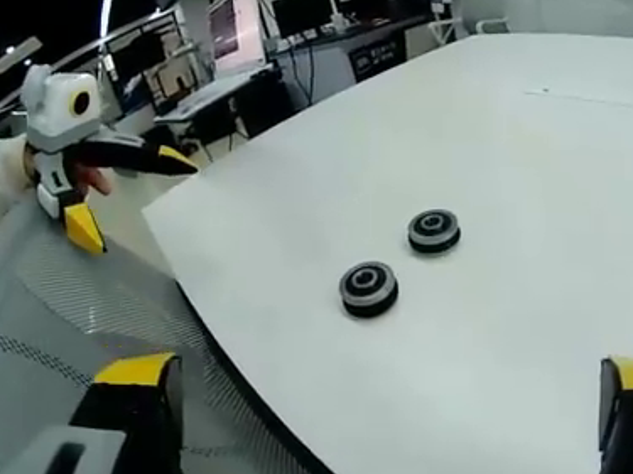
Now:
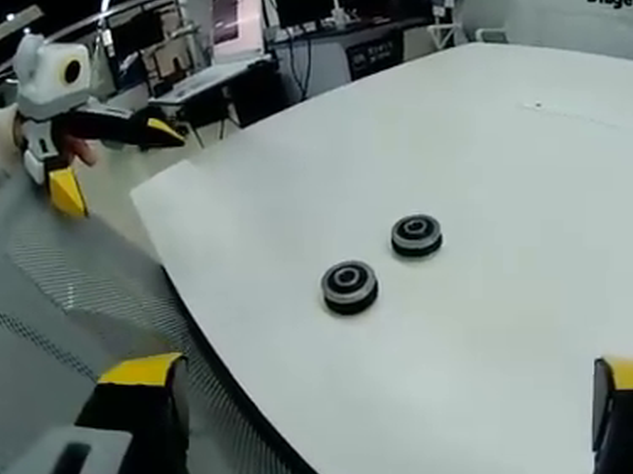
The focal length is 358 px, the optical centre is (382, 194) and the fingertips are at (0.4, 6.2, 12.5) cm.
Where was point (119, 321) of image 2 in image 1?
[137, 341]
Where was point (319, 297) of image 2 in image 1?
[338, 301]
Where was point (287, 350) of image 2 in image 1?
[308, 358]
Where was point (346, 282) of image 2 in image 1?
[364, 284]
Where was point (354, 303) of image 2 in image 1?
[374, 304]
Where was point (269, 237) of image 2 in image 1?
[283, 244]
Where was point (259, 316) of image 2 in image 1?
[277, 325]
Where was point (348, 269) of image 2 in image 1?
[366, 270]
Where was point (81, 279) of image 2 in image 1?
[97, 303]
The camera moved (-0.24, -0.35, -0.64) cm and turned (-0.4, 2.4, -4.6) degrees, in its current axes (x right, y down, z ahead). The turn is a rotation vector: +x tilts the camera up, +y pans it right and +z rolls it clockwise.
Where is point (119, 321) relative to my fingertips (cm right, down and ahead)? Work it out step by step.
Match in image 1: (137, 341)
Lens distortion: too large to triangulate
Estimated depth ≈ 21.5 cm
Right of the camera ≈ -21.0 cm
Down from the camera ≈ 10.1 cm
From the fingertips = (right, down, depth) − fingertips = (-21.0, 10.1, 21.5) − (0.4, 6.2, 12.5) = (-21.4, 3.9, 9.0) cm
If I closed now, would that point be between the fingertips? no
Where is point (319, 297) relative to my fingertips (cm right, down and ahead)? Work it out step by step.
Match in image 1: (338, 301)
Lens distortion: small
Without the rotation = (338, 301) rotated by (0.4, -2.4, 4.6) degrees = (314, 294)
Shift in x = 314 − 319 = -5 px, too small to triangulate
Estimated depth ≈ 27.8 cm
Right of the camera ≈ -5.0 cm
Down from the camera ≈ 8.4 cm
From the fingertips = (right, down, depth) − fingertips = (-5.0, 8.4, 27.8) − (0.4, 6.2, 12.5) = (-5.4, 2.2, 15.3) cm
If I closed now, would that point be between the fingertips? no
